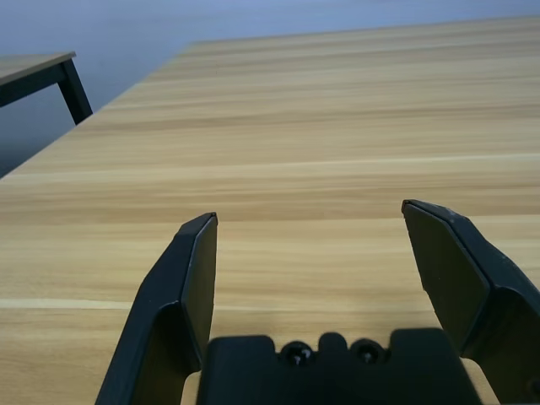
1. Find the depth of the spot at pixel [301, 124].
The estimated depth of the spot at pixel [301, 124] from the camera is 360 millimeters.
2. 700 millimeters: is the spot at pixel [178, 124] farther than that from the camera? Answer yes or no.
No.
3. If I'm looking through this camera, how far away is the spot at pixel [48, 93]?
The distance from the camera to the spot at pixel [48, 93] is 1005 millimeters.
